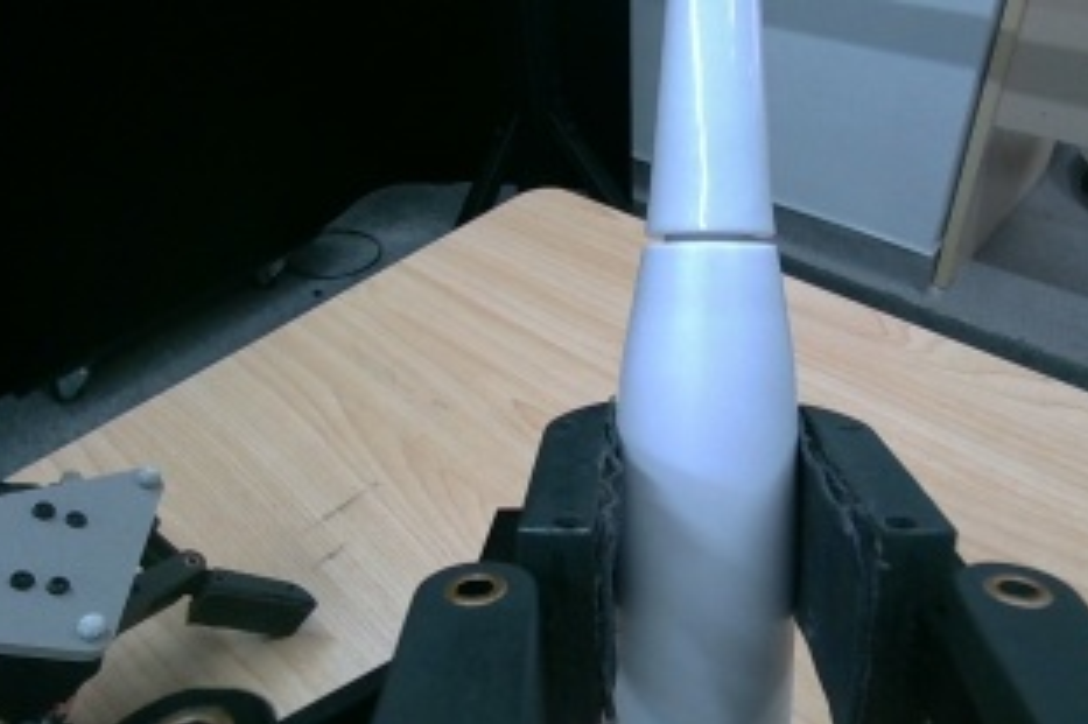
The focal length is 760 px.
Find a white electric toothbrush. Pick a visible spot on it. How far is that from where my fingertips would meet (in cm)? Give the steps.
Where the fingertips would meet: at (699, 463), depth ≈ 11.2 cm
White electric toothbrush: at (708, 407), depth ≈ 8.8 cm
Forward = object depth - fingertip depth = 8.8 - 11.2 = -2.4 cm
Right of the fingertips ≈ -0.1 cm
Down from the fingertips ≈ -0.8 cm
Total distance = √(forward² + right² + down²) = √((-2.4)² + (-0.1)² + (-0.8)²) = 2.5 cm
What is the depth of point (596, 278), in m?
0.471
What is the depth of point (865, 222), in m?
1.445
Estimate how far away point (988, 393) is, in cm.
38.5
